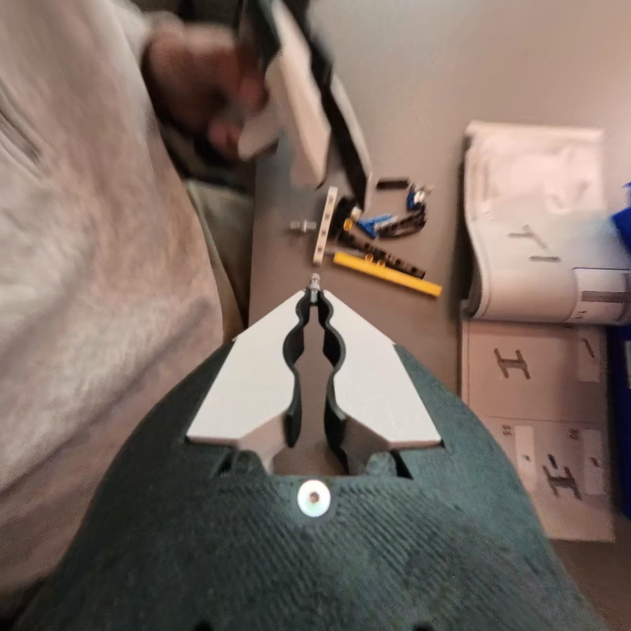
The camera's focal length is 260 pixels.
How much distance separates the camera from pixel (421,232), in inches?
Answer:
Somewhere near 10.0 in.
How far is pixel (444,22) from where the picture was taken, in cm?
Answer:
Pixel (444,22) sits about 26.7 cm away.
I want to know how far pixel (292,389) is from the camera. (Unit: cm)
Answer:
It's about 7.6 cm away.
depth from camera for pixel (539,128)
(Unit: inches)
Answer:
Roughly 10.1 in.
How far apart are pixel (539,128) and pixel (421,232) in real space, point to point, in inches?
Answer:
That's roughly 6.1 in.
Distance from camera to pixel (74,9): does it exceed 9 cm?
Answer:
yes
